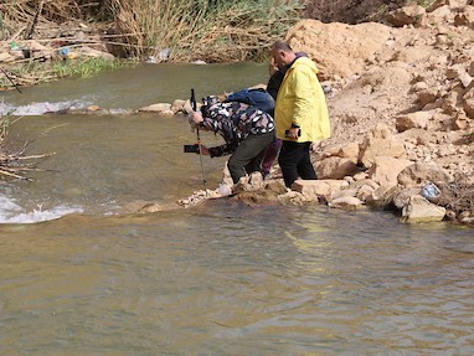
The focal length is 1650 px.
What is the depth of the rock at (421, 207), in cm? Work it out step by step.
Endpoints: (401, 211), (445, 209)
Physical span ≈ 30.1 cm
Apparent span = √((445 − 401)² + (211 − 209)²) = 44 px
Distance = focal length × physical span ÷ apparent span = 1650 × 30.1 ÷ 44 = 1128.8 cm
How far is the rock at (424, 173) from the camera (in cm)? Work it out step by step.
Endpoints: (397, 176), (450, 176)
Physical span ≈ 38.5 cm
Apparent span = 450 − 397 = 53 px
Distance = focal length × physical span ÷ apparent span = 1650 × 38.5 ÷ 53 = 1198.6 cm
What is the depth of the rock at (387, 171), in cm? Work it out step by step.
Endpoints: (372, 163), (411, 163)
Physical span ≈ 30.3 cm
Apparent span = 411 − 372 = 39 px
Distance = focal length × physical span ÷ apparent span = 1650 × 30.3 ÷ 39 = 1281.9 cm
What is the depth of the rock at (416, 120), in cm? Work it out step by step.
Endpoints: (394, 124), (432, 117)
Physical span ≈ 32.9 cm
Apparent span = √((432 − 394)² + (124 − 117)²) = 39 px
Distance = focal length × physical span ÷ apparent span = 1650 × 32.9 ÷ 39 = 1391.9 cm
